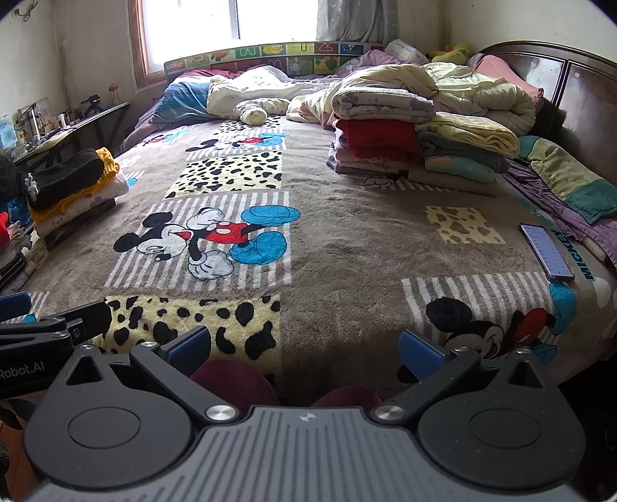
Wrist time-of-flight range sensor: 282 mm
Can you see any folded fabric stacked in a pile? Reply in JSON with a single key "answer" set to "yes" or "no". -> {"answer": "yes"}
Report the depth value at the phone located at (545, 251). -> I'd say 42.5 cm.
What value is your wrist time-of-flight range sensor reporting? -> 282 mm
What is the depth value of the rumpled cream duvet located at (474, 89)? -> Approximately 72.3 cm.
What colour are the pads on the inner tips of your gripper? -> The pads on my gripper tips are blue.
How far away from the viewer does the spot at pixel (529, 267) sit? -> Somewhere near 40.7 cm.
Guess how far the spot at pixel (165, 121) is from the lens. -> It's about 134.3 cm away.
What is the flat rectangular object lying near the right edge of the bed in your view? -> It is a phone.
